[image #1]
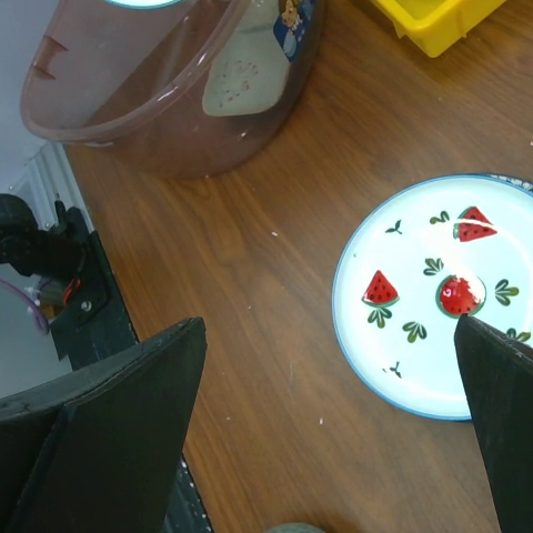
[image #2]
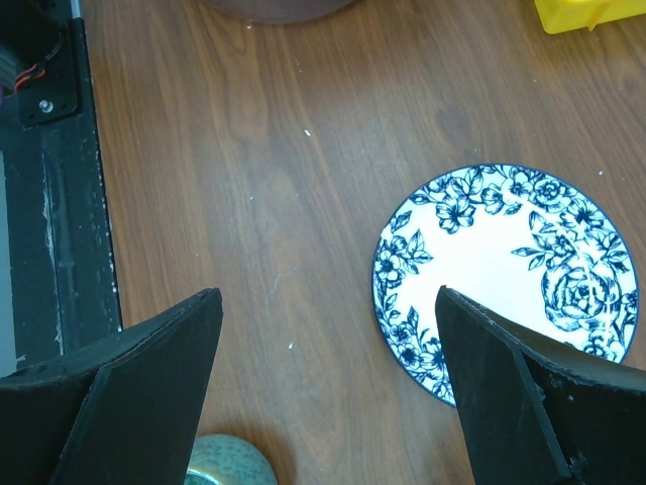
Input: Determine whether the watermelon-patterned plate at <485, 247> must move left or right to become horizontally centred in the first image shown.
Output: left
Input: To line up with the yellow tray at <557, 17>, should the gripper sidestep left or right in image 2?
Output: right
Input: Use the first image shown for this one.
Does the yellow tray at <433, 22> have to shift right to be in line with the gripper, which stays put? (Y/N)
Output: N
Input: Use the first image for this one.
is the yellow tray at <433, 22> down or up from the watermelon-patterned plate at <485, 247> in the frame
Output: up
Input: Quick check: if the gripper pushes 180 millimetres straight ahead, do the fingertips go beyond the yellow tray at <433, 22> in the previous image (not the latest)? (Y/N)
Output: N
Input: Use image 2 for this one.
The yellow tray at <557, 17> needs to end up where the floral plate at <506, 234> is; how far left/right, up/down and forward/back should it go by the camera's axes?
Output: left: 58 millimetres / down: 204 millimetres / back: 18 millimetres
